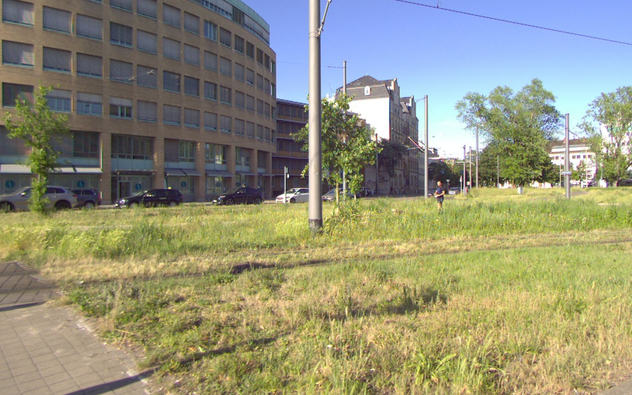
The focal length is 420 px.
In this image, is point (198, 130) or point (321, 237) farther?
point (198, 130)

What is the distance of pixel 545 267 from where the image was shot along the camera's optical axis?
6.74m

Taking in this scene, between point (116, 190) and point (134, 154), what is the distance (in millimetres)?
6929

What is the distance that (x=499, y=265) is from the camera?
22.4 feet

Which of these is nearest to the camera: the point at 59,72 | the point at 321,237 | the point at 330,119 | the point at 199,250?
the point at 199,250

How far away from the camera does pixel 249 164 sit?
2296 inches

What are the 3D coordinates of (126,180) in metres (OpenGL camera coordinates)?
(-19.86, 1.71, -43.37)

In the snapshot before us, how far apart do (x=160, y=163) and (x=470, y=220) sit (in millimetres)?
37702

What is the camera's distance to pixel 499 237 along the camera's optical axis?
11.0m

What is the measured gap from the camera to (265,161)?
63.5 meters

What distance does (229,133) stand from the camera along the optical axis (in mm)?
52893

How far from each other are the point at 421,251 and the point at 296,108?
70160 millimetres

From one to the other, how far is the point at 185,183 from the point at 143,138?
7.01 metres

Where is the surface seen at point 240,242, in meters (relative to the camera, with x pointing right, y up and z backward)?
(-1.74, -1.01, -9.61)

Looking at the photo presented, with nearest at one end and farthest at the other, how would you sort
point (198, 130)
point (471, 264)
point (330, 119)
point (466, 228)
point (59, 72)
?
point (471, 264) → point (466, 228) → point (330, 119) → point (59, 72) → point (198, 130)

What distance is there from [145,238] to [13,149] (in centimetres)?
3545

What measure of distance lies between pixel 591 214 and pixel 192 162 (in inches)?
1637

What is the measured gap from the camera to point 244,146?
5735 centimetres

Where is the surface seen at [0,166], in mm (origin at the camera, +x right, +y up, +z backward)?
(-26583, 2507, -34800)

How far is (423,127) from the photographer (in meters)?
45.3

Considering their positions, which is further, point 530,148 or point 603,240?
point 530,148

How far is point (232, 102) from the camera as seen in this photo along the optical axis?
5342cm

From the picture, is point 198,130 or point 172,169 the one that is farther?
point 198,130
